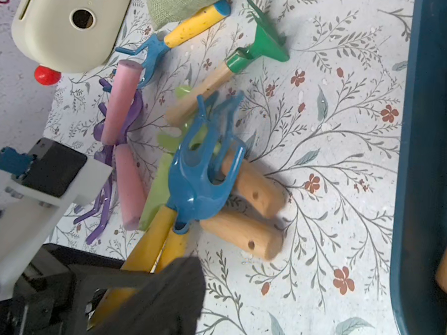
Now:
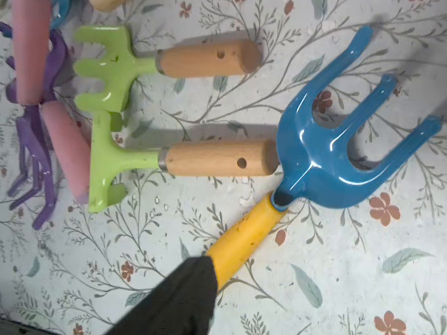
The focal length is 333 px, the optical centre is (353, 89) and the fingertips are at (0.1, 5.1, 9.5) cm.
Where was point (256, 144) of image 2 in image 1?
[265, 231]
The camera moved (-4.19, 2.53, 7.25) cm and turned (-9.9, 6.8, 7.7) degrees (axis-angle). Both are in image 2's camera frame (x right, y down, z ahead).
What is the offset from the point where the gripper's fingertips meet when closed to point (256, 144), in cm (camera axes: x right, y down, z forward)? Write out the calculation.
Match in image 1: (265, 231)
Lens distortion: small, but non-square pixels can throw off triangulation
Estimated depth ≈ 21.5 cm
Right of the camera ≈ -6.2 cm
Down from the camera ≈ 3.3 cm
Offset = (right, down, depth) − fingertips = (-6.2, 3.3, 21.5) − (0.1, 5.1, 9.5) = (-6.3, -1.8, 12.0) cm
Would the fingertips close on that exact spot? no
